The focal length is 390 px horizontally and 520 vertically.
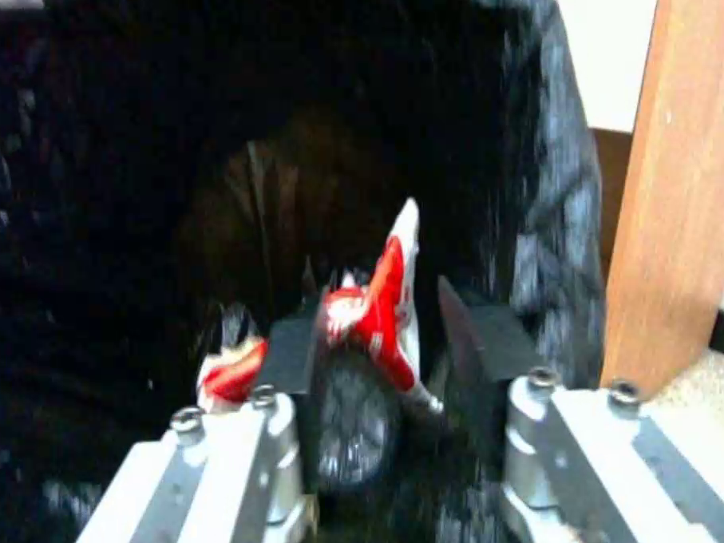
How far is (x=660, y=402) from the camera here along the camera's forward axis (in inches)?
20.41

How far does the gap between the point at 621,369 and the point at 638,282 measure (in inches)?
3.14

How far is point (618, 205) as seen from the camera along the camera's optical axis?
1.290 ft

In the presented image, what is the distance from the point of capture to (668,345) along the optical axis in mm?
506

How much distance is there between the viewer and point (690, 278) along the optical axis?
49.4 centimetres

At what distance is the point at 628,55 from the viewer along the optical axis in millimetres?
361

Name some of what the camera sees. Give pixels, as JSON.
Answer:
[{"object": "packet", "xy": [381, 311]}]

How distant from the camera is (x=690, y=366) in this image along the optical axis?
567 millimetres

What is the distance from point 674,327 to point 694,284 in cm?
4.8

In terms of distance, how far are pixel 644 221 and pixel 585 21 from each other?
163 mm

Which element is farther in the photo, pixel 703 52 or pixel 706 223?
pixel 706 223

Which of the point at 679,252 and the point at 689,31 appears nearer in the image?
the point at 689,31

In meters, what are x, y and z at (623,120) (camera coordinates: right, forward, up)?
(0.249, 0.376, 0.108)

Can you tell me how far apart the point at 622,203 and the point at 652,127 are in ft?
0.187

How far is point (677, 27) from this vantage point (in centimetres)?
34.8

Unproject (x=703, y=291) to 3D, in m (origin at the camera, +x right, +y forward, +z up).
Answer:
(0.452, 0.524, -0.020)

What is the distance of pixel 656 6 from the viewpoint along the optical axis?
0.338 metres
